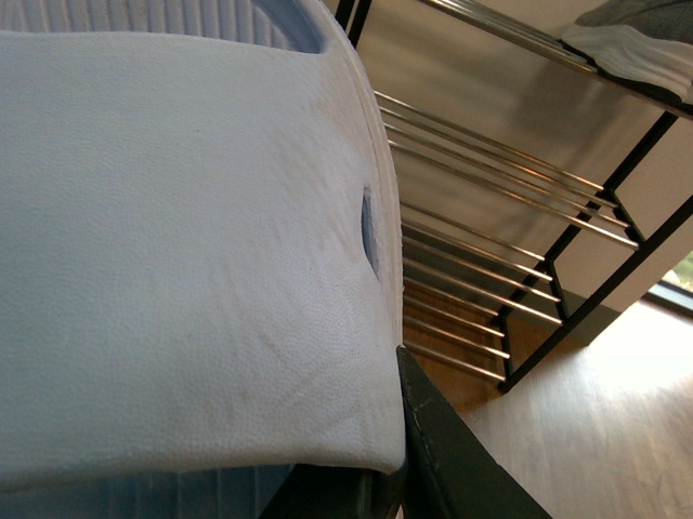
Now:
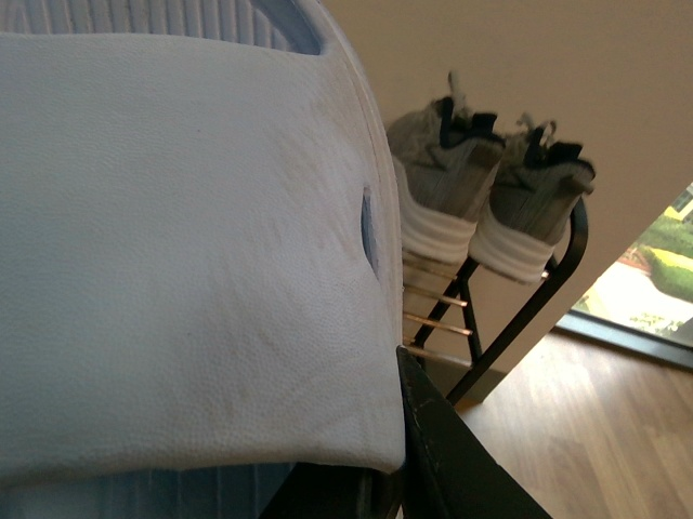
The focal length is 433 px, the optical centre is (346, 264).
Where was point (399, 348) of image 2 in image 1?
on the gripper
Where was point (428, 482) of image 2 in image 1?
on the gripper
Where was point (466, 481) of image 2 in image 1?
on the gripper
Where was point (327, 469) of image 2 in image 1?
on the gripper
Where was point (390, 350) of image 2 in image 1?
on the gripper
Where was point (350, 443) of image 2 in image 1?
on the gripper
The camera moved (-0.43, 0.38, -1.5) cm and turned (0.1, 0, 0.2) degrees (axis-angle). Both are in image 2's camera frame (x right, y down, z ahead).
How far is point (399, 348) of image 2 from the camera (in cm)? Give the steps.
Same point in image 1: it moves with the camera, so can't triangulate
Depth by eye: about 8.5 cm
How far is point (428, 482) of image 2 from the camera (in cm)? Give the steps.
Same point in image 1: it moves with the camera, so can't triangulate
Depth by eye: about 6.4 cm
